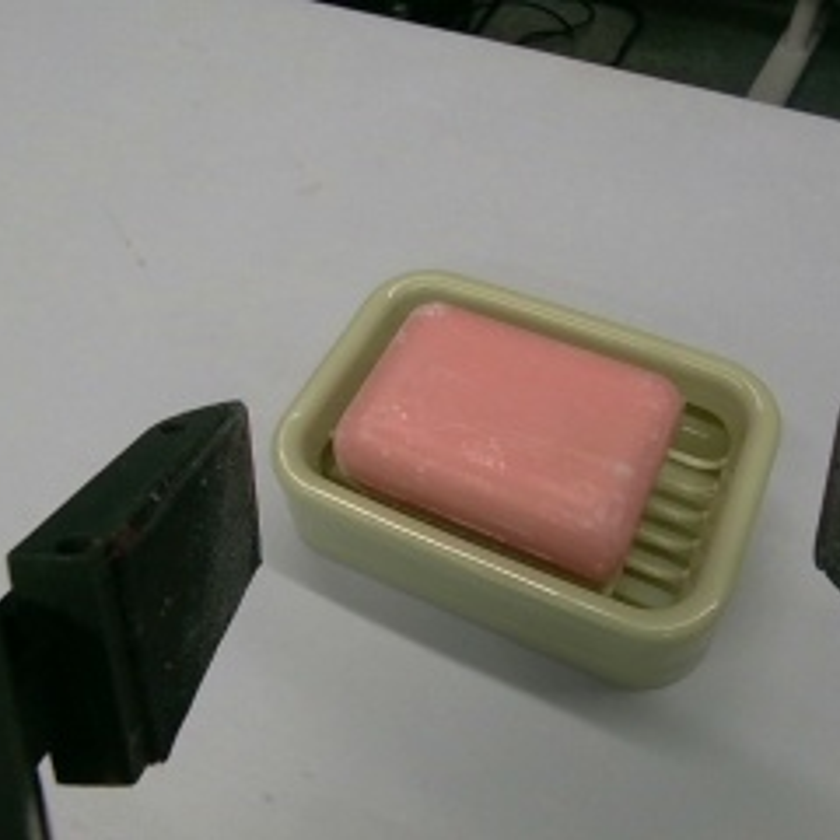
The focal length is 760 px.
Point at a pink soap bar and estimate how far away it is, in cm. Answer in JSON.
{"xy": [505, 428], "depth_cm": 18.4}
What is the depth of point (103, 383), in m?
0.256
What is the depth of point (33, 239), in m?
0.297
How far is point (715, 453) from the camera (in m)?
0.212
